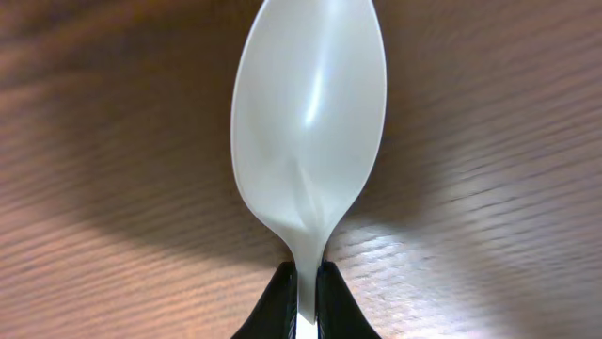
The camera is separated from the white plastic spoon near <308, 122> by 7.8 cm.
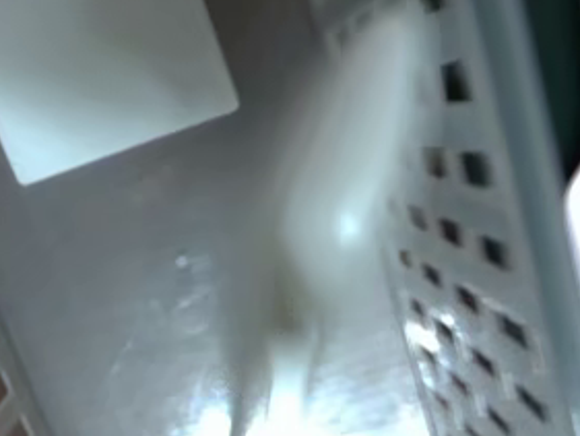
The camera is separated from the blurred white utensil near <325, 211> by 17.4 cm.
